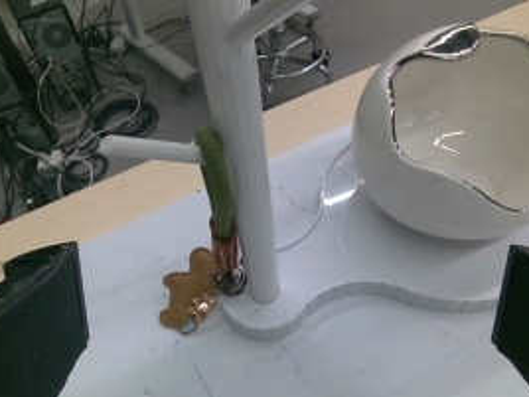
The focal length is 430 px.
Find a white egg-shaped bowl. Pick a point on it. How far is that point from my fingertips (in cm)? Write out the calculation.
Where the fingertips would meet: pixel (283, 265), depth ≈ 11.4 cm
White egg-shaped bowl: pixel (472, 131), depth ≈ 29.8 cm
Forward = object depth - fingertip depth = 29.8 - 11.4 = 18.4 cm
Right of the fingertips ≈ 14.8 cm
Down from the fingertips ≈ -8.1 cm
Total distance = √(forward² + right² + down²) = √(18.4² + 14.8² + (-8.1)²) = 25.0 cm
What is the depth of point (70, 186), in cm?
131.6
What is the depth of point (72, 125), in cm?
148.7
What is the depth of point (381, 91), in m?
0.244
